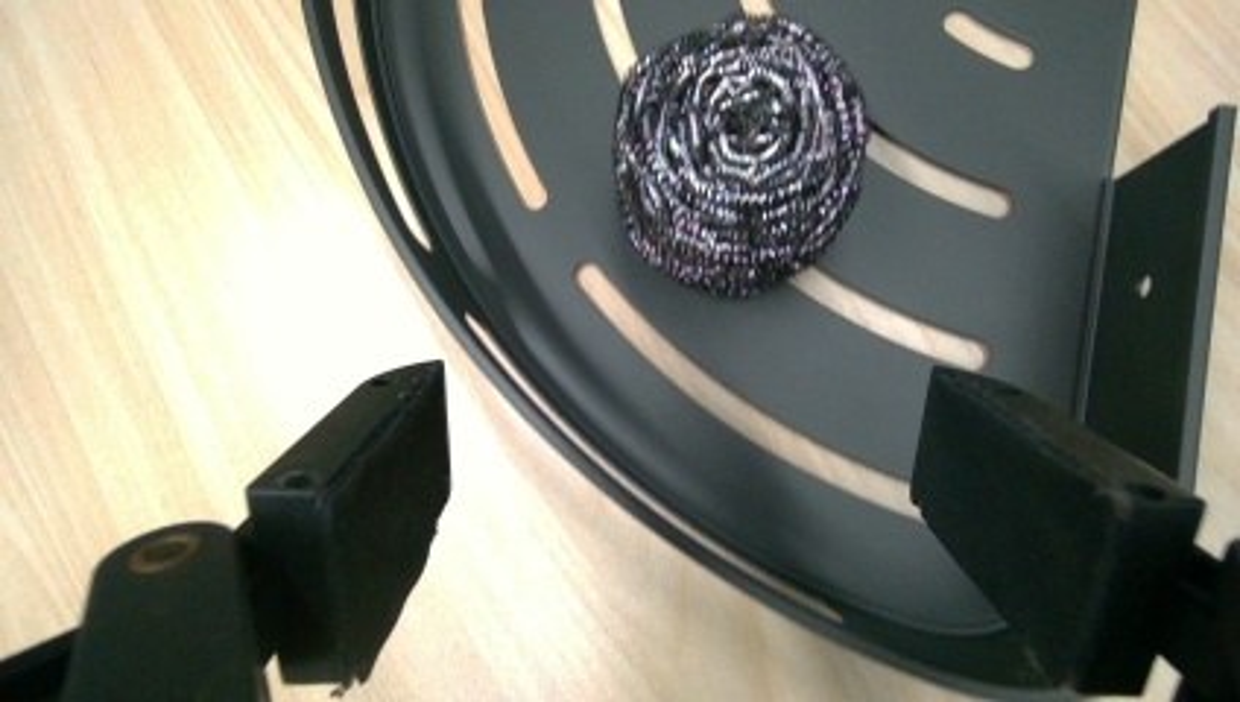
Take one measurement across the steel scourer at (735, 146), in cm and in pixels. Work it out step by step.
Real span ≈ 5.7 cm
Opposite edges: (682, 40), (797, 270)
Span in pixels = sqrt((797 - 682)^2 + (270 - 40)^2) = 257 px
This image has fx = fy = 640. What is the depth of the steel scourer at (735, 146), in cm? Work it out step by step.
Depth = focal length * real span / span in pixels = 640 * 5.7 / 257 = 14.2 cm
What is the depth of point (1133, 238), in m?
0.15
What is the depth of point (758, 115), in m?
0.14
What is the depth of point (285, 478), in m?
0.07
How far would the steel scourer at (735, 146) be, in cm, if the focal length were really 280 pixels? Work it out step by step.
Depth = focal length * real span / span in pixels = 280 * 5.7 / 257 = 6.2 cm
